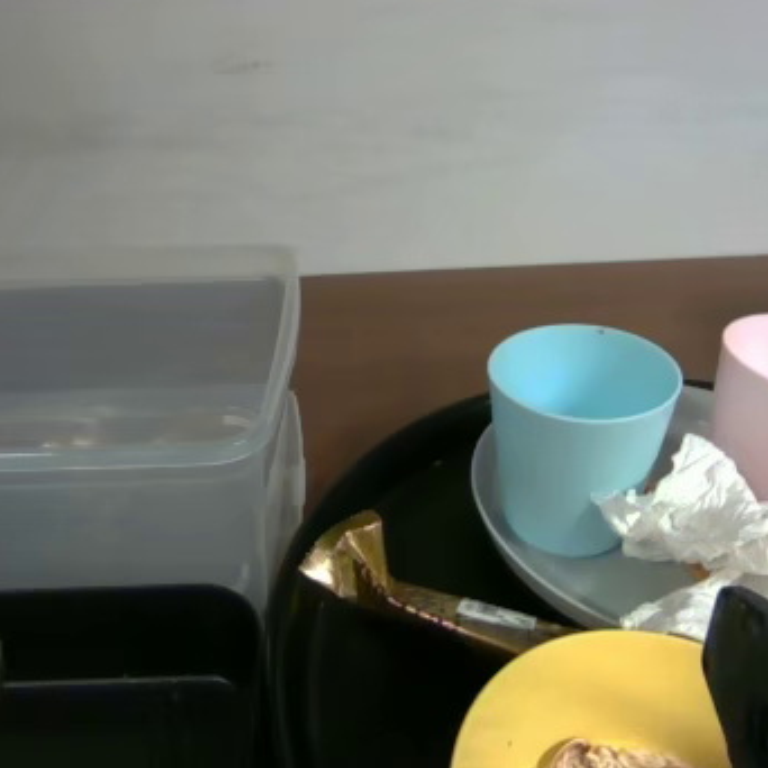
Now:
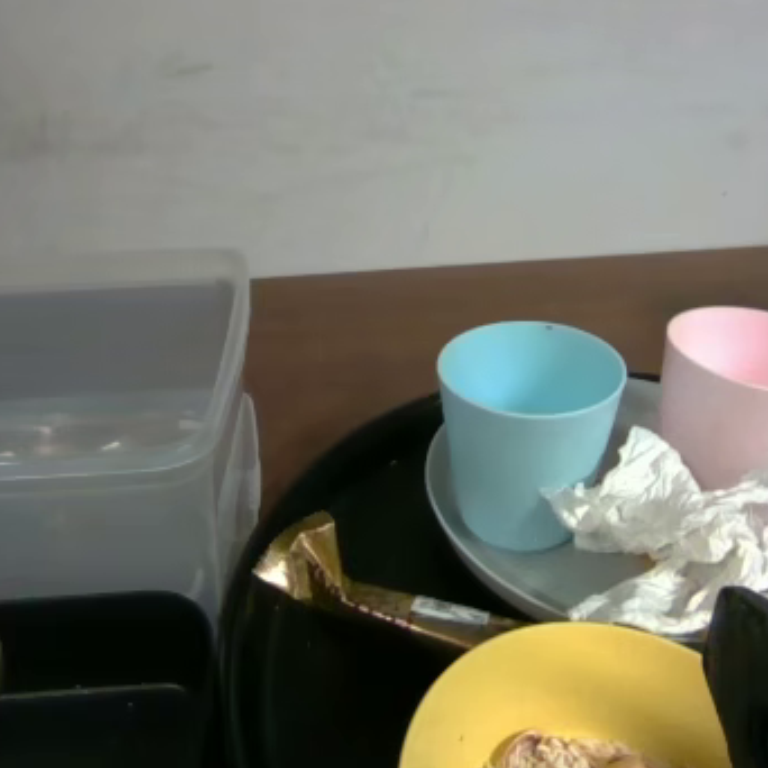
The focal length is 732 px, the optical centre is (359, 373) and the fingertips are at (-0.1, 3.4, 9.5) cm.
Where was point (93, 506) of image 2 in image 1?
[145, 498]
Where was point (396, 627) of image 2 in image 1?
[443, 629]
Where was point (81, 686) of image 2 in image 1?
[129, 675]
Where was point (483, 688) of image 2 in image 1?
[532, 694]
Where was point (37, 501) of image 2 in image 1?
[86, 492]
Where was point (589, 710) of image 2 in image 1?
[640, 720]
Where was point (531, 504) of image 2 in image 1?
[580, 509]
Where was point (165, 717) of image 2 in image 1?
[212, 710]
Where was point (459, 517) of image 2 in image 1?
[505, 520]
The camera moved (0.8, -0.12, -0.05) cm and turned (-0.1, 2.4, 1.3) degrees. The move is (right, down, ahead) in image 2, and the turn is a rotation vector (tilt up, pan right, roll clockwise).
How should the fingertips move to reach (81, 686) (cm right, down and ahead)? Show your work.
Same point in image 1: (129, 675)
Lens distortion: small
Without the rotation = (129, 675) rotated by (0.1, -2.4, -1.3) degrees = (102, 683)
Shift in x = 102 - 81 = 21 px
Pixels from centre = 102 - 359 = -257 px
Depth = (focal length · move right - pixels from centre · move ahead) / shift = (732 · 0.8 - (-257) · (-0.05)) / 21 = (585.6 - 12.85) / 21 = 572.75 / 21 = 27.3 cm
Right of the camera = (x - centre x) · depth / focal length = (81 - 359) · 27.3 / 732 = -10.4 cm
Down from the camera = (y - centre y) · depth / focal length = (686 - 373) · 27.3 / 732 = 11.7 cm
From the fingertips = (right, down, depth) - fingertips = (-10.4, 11.7, 27.3) - (-0.1, 3.4, 9.5) = (-10.3, 8.3, 17.8) cm
Is that point where the fingertips would close? no
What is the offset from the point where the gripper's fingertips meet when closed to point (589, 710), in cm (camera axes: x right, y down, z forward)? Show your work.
Same point in image 1: (640, 720)
Lens distortion: small
Without the rotation = (640, 720) rotated by (0.1, -2.4, -1.3) degrees = (613, 707)
Shift in x = 613 - 589 = 24 px
Pixels from centre = 613 - 359 = 254 px
Depth = (focal length · move right - pixels from centre · move ahead) / shift = (732 · 0.8 - 254 · (-0.05)) / 24 = (585.6 - (-12.7)) / 24 = 598.3 / 24 = 24.9 cm
Right of the camera = (x - centre x) · depth / focal length = (589 - 359) · 24.9 / 732 = 7.8 cm
Down from the camera = (y - centre y) · depth / focal length = (710 - 373) · 24.9 / 732 = 11.5 cm
From the fingertips = (right, down, depth) - fingertips = (7.8, 11.5, 24.9) - (-0.1, 3.4, 9.5) = (7.9, 8.1, 15.4) cm
Is that point where the fingertips would close? no
